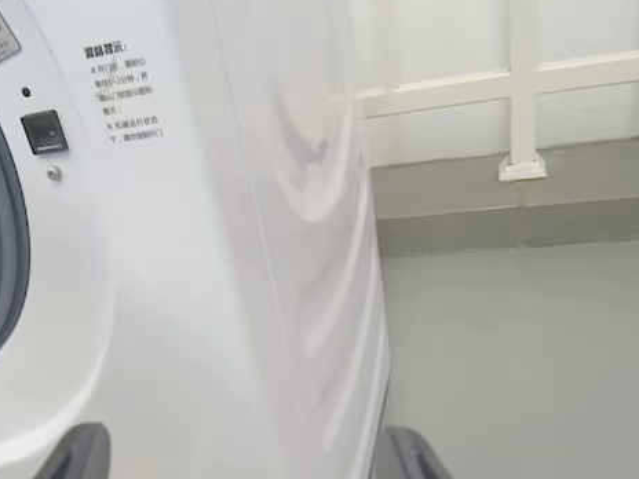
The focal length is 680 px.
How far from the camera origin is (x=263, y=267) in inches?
16.55

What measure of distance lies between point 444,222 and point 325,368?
69.8cm

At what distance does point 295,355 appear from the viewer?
477 millimetres

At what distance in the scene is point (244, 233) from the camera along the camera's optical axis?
39.1cm

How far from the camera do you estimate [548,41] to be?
123.9cm

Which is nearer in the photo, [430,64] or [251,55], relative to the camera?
[251,55]

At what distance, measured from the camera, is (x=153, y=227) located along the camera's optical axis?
36.9cm

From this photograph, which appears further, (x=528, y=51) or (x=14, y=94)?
(x=528, y=51)

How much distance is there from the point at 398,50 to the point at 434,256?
363 mm

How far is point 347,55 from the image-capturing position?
0.727 metres

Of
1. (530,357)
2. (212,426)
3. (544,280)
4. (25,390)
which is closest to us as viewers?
(212,426)

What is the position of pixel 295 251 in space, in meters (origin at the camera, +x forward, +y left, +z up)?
(0.492, 0.019, -0.009)

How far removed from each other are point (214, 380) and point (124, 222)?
0.110 metres

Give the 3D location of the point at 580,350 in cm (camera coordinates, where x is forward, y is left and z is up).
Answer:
(91.1, -33.1, -14.5)

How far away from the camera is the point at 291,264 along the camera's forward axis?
0.475 meters

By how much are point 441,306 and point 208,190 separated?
760 mm

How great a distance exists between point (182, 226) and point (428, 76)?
3.282 feet

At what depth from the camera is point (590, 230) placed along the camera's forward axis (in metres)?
1.164

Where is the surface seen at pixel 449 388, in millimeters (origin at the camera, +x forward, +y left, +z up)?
(872, -164, -190)

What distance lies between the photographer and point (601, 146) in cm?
136.0

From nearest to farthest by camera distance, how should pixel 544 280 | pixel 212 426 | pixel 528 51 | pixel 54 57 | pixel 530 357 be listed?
pixel 54 57, pixel 212 426, pixel 530 357, pixel 544 280, pixel 528 51

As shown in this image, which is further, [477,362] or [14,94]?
[477,362]

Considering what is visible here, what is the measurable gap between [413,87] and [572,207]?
0.338 m
